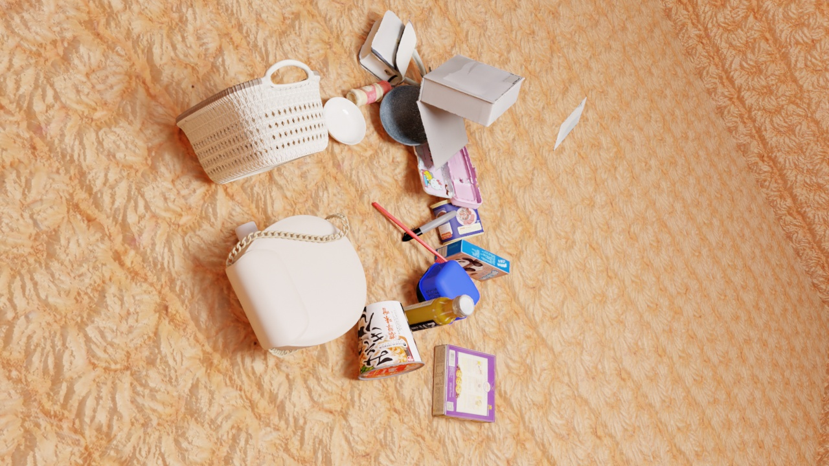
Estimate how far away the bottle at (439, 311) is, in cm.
113.9
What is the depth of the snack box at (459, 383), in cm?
124.3
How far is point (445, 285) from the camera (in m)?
1.17
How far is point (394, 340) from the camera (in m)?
1.04
